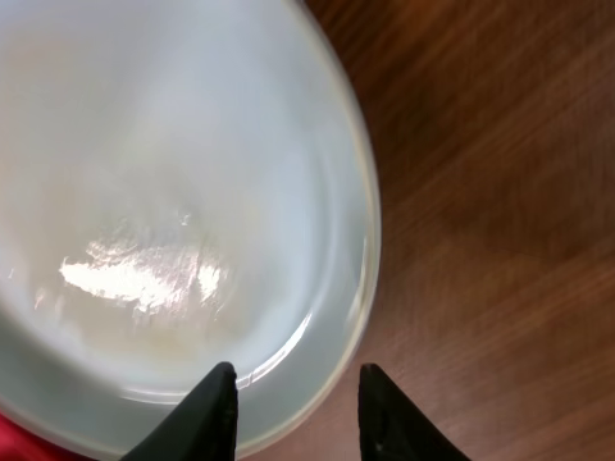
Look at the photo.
In this picture, how far from the camera is the plate near (123, 192)? Answer: 13.9 centimeters
In this picture, how far from the camera is the spot at pixel (281, 23)? Answer: 10.7 centimeters
In this picture, how far from the camera is the spot at pixel (587, 284)? Answer: 12.2 centimeters
In this picture, how far from the camera is the spot at pixel (106, 182)? Answer: 13.9 centimeters
In this picture, how far from the camera is the spot at pixel (456, 163)? Answer: 11.9 centimeters
